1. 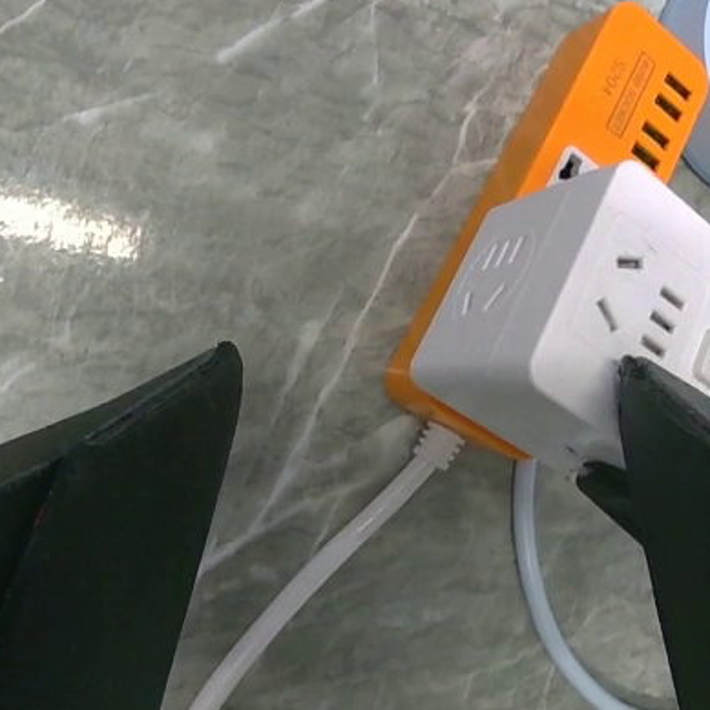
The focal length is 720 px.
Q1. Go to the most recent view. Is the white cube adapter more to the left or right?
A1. right

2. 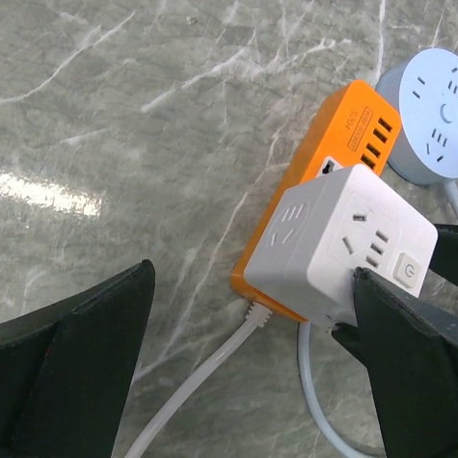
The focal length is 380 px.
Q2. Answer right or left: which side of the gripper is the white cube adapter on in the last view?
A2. right

